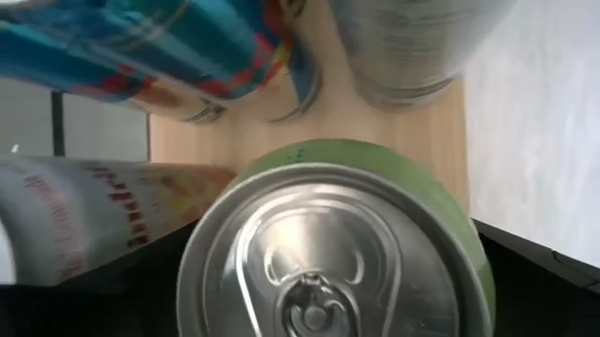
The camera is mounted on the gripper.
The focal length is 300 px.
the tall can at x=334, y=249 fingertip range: 0.041 m
